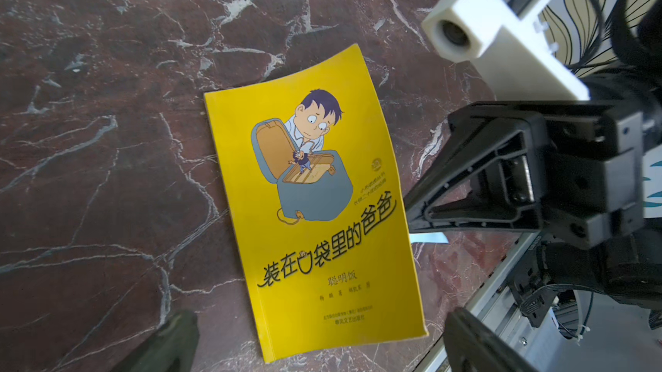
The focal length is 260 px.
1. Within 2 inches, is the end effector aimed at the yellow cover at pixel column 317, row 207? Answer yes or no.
yes
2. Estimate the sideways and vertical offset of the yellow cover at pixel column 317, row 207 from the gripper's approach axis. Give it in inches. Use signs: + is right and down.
-0.1, 1.0
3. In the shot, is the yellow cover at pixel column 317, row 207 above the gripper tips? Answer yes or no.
yes
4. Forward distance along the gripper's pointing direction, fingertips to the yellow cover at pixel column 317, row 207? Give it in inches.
4.1
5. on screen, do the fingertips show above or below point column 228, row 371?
above
